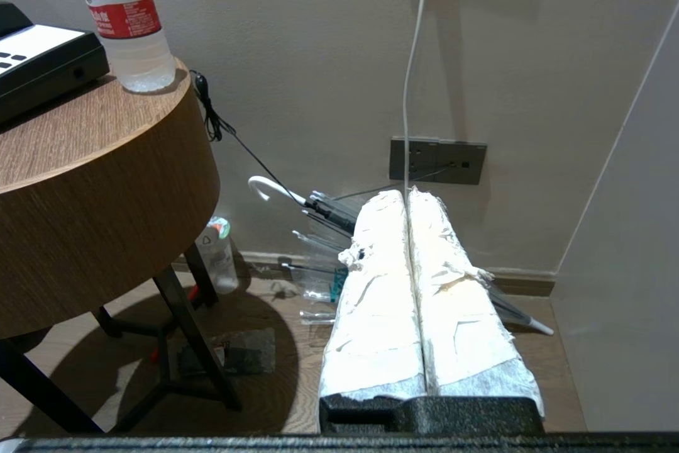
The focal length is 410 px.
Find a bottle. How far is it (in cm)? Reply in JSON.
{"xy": [129, 26], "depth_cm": 43.1}
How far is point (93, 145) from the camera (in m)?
0.397
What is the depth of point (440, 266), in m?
0.088
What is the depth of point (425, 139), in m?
0.748
